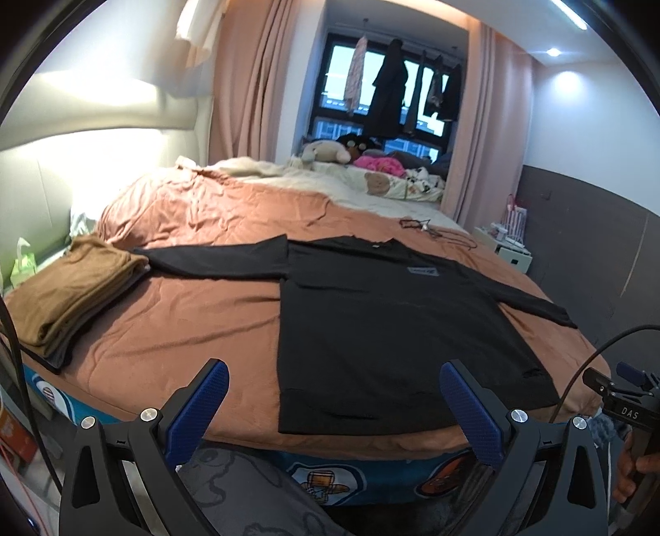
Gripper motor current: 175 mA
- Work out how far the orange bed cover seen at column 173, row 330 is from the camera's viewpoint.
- 33.2 centimetres.
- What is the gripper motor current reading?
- 175 mA
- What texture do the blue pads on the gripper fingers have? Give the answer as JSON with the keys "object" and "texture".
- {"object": "blue gripper pads", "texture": "fine ridges"}
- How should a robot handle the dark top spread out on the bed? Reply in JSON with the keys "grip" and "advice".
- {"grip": "pinch the fabric gently at an edge or sleeve", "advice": "move slowly and avoid catching the sheet underneath"}
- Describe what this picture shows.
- A black long-sleeved top lies spread out on an orange-covered bed in a bedroom, with folded clothes to the left, a window behind, and two gripper fingers in the foreground.
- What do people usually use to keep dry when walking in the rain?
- An umbrella or raincoat
